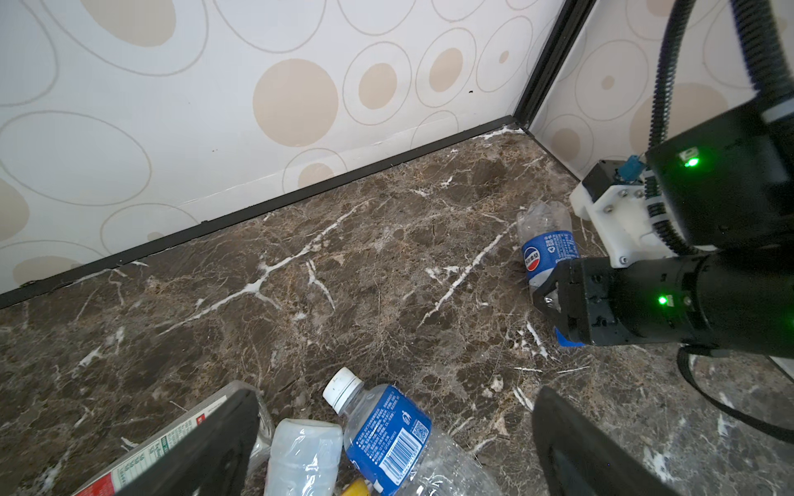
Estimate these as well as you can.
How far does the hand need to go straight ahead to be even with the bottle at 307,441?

about 6.5 centimeters

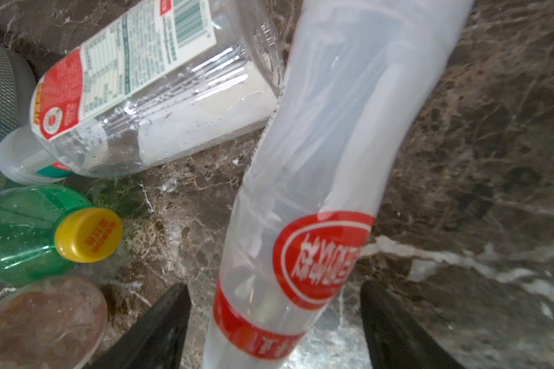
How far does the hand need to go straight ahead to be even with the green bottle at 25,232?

about 4.2 centimeters

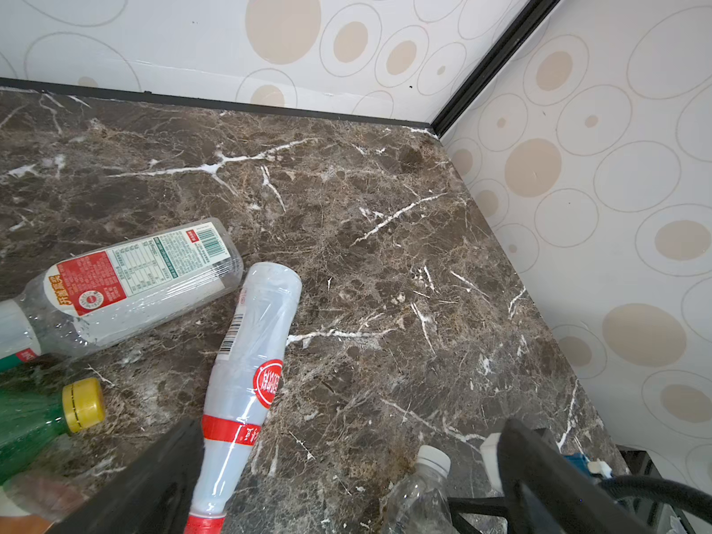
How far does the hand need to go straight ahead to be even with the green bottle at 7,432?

about 5.1 centimeters

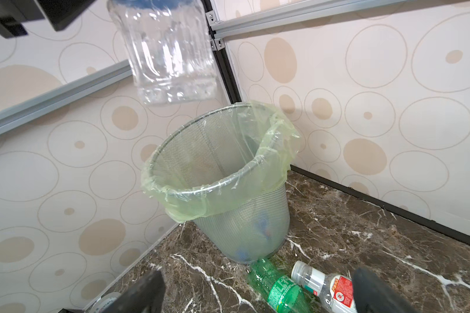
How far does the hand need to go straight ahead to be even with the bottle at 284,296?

about 16.1 centimeters

